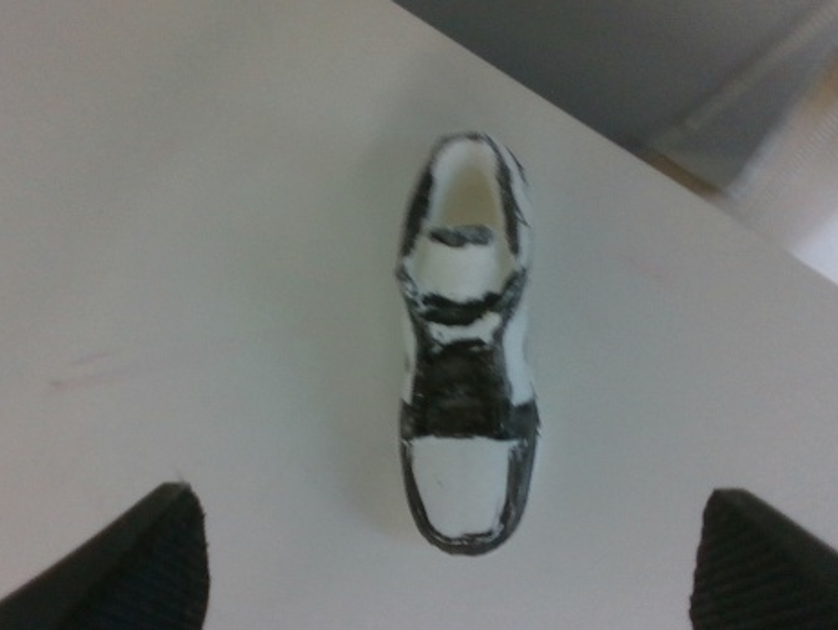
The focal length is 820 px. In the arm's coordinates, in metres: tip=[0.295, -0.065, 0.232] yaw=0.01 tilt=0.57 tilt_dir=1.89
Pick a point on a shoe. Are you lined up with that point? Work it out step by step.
Shoe: pixel (468, 416)
Where the gripper would land: (521, 513)
Error right in the image ≈ -0.017 m
Error up in the image ≈ 0.035 m
Image right, in the arm's axes = (cos(yaw), sin(yaw)) = (cos(0.01), sin(0.01)) = (1.000, 0.010)
Image up, in the arm's axes = (-sin(yaw), cos(yaw)) = (-0.010, 1.000)
Move = error right × image right + error up × image up = -0.017 × (1.000, 0.010) + 0.035 × (-0.010, 1.000) = (-0.017, 0.035) m
Goal = tip + move = (0.295, -0.065) + (-0.017, 0.035) = (0.278, -0.030) m
Distance to move = √((-0.017)² + 0.035²) = 0.039 m
Lined up (within 0.02 m)? 0.039 ≥ 0.02, so no
